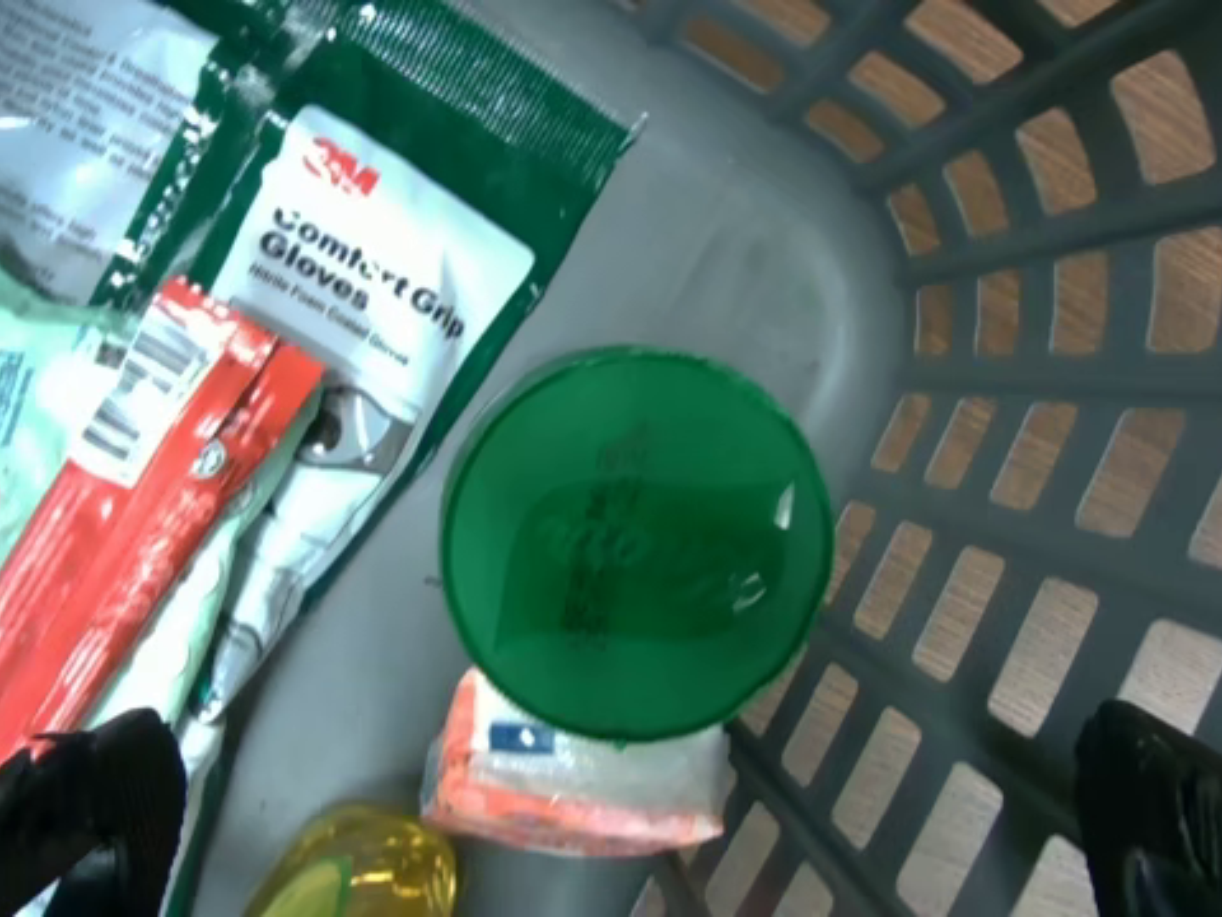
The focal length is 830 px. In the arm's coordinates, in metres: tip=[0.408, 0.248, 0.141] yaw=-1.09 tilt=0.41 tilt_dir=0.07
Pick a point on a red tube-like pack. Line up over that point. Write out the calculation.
Red tube-like pack: pixel (215, 385)
Going straight down, the gripper lands at: (605, 653)
Offset right in the picture ~ -0.072 m
Offset up in the picture ~ 0.041 m
Picture right, in the arm's axes = (cos(yaw), sin(yaw)) = (cos(-1.09), sin(-1.09)) = (0.462, -0.887)
Picture up, in the arm's axes = (-sin(yaw), cos(yaw)) = (0.887, 0.462)
Move = offset right * picture right + offset up * picture up = -0.072 * (0.462, -0.887) + 0.041 * (0.887, 0.462) = (0.003, 0.083) m
Goal = tip + move = (0.408, 0.248) + (0.003, 0.083) = (0.411, 0.331) m
Distance to move = sqrt(0.003**2 + 0.083**2) = 0.083 m
Lined up to begin with (within 0.02 m)? 0.083 >= 0.02, so no
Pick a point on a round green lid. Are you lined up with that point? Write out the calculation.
Round green lid: pixel (637, 531)
Going straight down, the gripper lands at: (605, 653)
Offset right in the picture ~ 0.004 m
Offset up in the picture ~ 0.019 m
Picture right, in the arm's axes = (cos(yaw), sin(yaw)) = (cos(-1.09), sin(-1.09)) = (0.462, -0.887)
Picture up, in the arm's axes = (-sin(yaw), cos(yaw)) = (0.887, 0.462)
Move = offset right * picture right + offset up * picture up = 0.004 * (0.462, -0.887) + 0.019 * (0.887, 0.462) = (0.019, 0.005) m
Goal = tip + move = (0.408, 0.248) + (0.019, 0.005) = (0.427, 0.253) m
Distance to move = sqrt(0.019**2 + 0.005**2) = 0.01965 m
Lined up (within 0.02 m)? 0.01965 < 0.02, so yes
